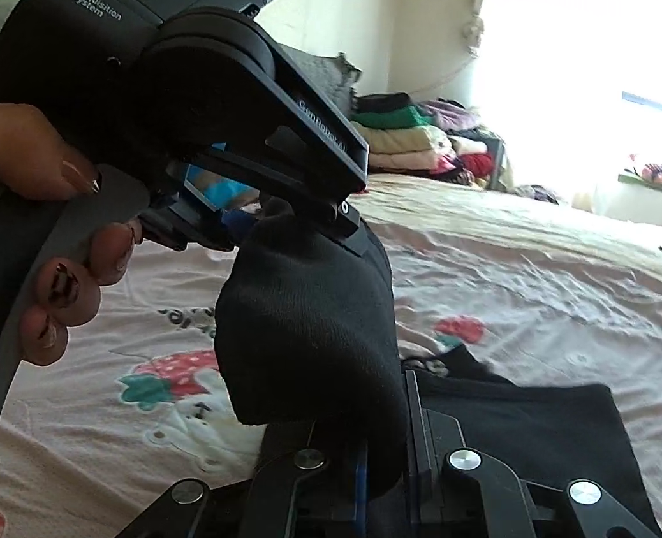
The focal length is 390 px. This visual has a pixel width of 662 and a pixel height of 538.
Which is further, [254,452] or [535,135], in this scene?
[535,135]

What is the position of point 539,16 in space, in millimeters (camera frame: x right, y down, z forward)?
(1445, -1904, 2143)

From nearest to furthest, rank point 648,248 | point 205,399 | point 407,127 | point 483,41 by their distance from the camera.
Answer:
1. point 205,399
2. point 648,248
3. point 407,127
4. point 483,41

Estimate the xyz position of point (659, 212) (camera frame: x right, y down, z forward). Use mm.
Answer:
(2288, -438, 2021)

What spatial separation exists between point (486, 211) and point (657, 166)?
2.016 meters

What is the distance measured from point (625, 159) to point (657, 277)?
2.382m

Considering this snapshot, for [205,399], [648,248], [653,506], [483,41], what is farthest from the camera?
[483,41]

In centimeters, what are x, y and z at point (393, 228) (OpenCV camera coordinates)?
(11.9, -7.9, 74.7)

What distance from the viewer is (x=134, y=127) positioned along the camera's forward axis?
91 mm

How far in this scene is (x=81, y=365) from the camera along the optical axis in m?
0.311

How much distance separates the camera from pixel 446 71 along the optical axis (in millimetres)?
2561

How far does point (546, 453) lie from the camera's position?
0.224m

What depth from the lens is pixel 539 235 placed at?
92.7 cm

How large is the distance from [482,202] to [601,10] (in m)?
2.376

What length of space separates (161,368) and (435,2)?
3.155m

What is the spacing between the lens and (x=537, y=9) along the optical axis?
212.9 cm

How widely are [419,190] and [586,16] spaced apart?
2.290m

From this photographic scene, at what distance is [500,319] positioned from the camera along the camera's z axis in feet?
1.485

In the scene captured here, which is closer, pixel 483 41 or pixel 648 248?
pixel 648 248

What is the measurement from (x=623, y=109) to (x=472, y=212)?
2.292 metres

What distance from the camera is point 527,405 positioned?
10.85 inches

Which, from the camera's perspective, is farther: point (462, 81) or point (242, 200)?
point (462, 81)

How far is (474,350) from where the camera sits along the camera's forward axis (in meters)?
0.389
